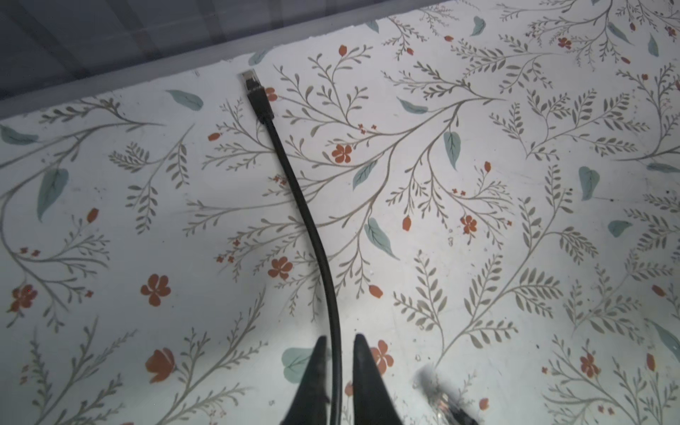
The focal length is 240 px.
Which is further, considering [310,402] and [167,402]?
[167,402]

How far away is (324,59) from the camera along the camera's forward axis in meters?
0.20

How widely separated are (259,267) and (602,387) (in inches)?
9.34

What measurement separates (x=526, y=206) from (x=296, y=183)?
0.584ft

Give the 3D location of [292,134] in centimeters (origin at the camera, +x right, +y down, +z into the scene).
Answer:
(-3.7, -5.6, 18.3)

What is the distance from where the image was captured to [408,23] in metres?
0.23

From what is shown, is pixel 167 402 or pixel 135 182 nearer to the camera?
pixel 167 402

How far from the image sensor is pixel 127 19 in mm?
182

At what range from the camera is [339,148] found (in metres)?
0.18

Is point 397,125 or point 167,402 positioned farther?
point 397,125

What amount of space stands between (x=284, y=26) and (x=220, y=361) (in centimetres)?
27.0

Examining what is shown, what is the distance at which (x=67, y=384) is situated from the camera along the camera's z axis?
12.9 cm

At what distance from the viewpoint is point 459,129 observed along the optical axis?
20.0 centimetres

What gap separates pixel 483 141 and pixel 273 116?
17.1 cm

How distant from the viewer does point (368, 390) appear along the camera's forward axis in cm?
6.6

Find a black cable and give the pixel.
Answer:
(312, 228)

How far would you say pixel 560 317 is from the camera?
0.546 feet

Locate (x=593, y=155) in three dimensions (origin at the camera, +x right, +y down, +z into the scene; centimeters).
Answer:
(21.9, -4.6, 20.6)
